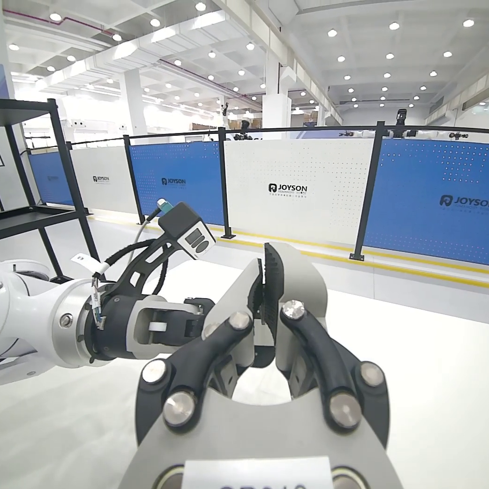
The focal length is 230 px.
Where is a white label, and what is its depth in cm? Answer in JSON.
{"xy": [309, 474], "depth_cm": 4.7}
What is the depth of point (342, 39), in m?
4.065
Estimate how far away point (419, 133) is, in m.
1.700
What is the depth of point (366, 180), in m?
1.962
